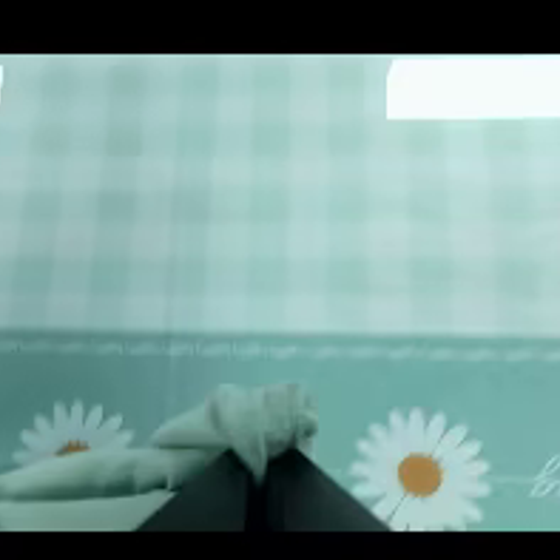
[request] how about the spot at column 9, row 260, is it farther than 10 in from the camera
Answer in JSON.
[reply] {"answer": true}
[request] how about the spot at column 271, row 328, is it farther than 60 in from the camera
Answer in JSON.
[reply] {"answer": false}
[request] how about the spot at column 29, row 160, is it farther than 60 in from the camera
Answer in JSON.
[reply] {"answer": false}
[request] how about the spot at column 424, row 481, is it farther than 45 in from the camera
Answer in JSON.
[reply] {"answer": false}
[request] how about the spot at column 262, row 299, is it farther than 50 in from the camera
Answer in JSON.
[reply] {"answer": false}
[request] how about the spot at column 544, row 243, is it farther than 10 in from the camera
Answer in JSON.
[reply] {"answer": true}
